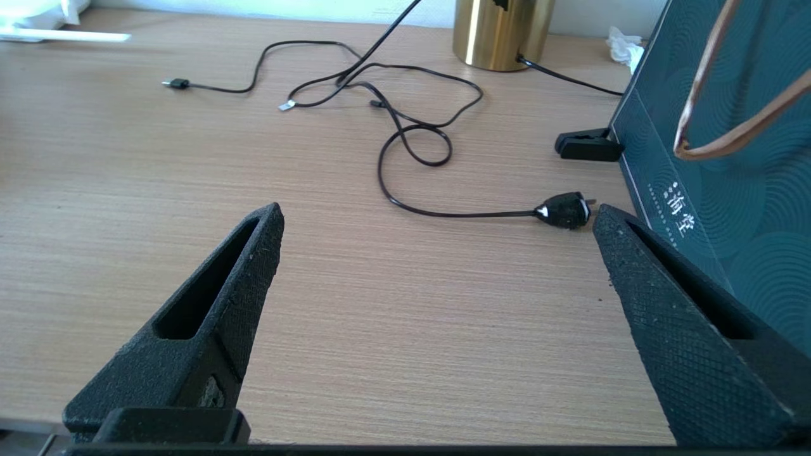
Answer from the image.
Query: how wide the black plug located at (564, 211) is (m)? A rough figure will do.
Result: approximately 0.03 metres
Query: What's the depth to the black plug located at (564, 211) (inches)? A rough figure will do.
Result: approximately 13 inches
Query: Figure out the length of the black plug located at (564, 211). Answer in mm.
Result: approximately 42 millimetres
